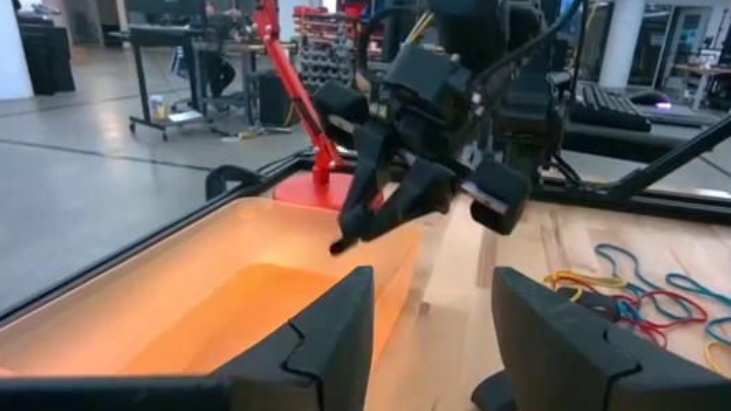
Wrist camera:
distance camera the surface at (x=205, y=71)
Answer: roughly 4.06 meters
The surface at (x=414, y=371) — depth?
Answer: roughly 0.32 meters
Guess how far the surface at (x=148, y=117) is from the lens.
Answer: roughly 4.07 meters
